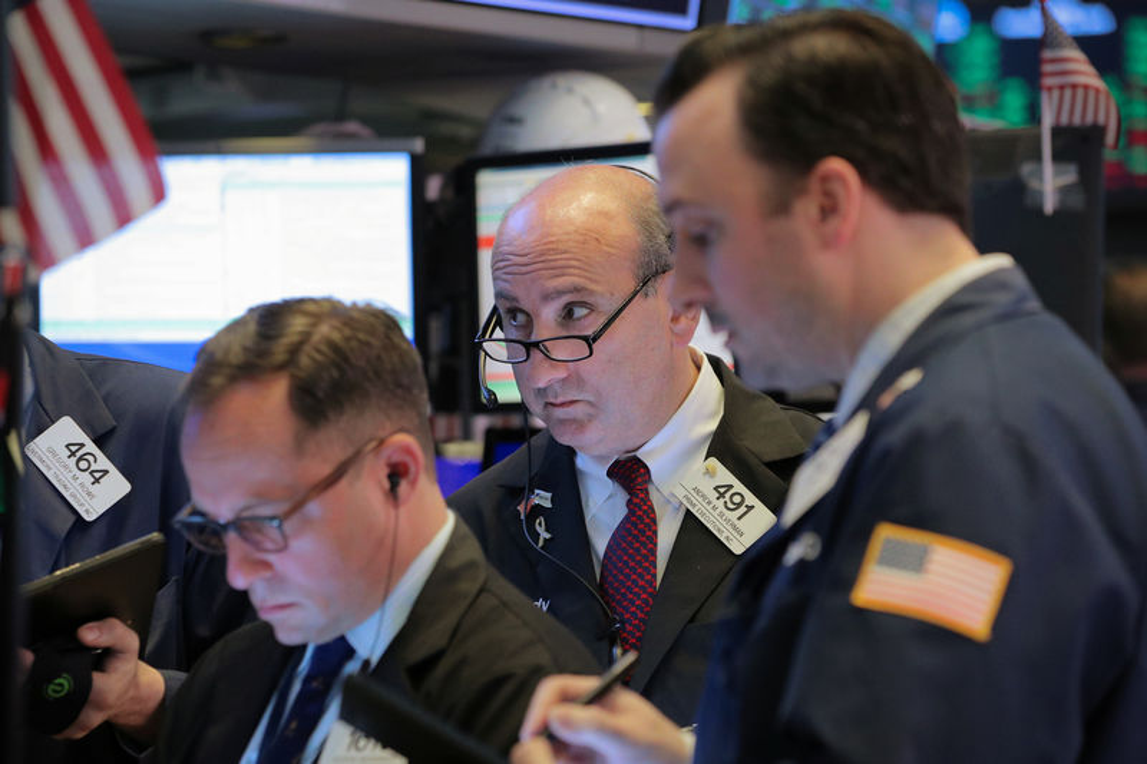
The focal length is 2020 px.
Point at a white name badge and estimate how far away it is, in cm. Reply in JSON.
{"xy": [822, 469], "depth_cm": 119.9}
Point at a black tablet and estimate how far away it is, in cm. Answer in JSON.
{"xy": [98, 591], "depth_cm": 152.5}
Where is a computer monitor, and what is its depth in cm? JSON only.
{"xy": [243, 244], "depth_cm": 235.3}
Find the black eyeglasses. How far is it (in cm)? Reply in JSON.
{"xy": [261, 525], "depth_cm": 137.9}
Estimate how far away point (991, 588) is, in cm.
112.0
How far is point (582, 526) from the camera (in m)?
1.78
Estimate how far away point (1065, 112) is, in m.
2.30
